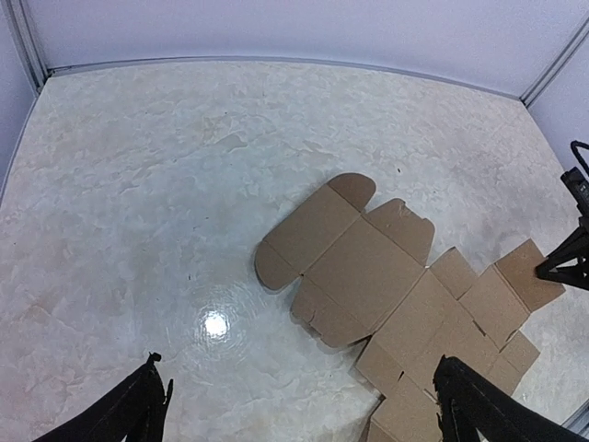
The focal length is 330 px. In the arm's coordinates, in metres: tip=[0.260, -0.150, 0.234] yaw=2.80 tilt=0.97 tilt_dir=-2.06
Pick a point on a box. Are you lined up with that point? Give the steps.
Box: pixel (359, 261)
Where the gripper would land if it went straight down: (248, 383)
Gap right in the picture ≈ 0.118 m
Gap up in the picture ≈ 0.130 m
Picture right, in the arm's axes = (cos(yaw), sin(yaw)) = (cos(2.80), sin(2.80)) = (-0.942, 0.335)
Picture up, in the arm's axes = (-sin(yaw), cos(yaw)) = (-0.335, -0.942)
Move = gap right · picture right + gap up · picture up = 0.118 · (-0.942, 0.335) + 0.130 · (-0.335, -0.942) = (-0.155, -0.083) m
Target = tip + move = (0.260, -0.150) + (-0.155, -0.083) = (0.105, -0.233) m
Distance to move = √((-0.155)² + (-0.083)²) = 0.176 m
Lined up (within 0.02 m)? 0.176 ≥ 0.02, so no
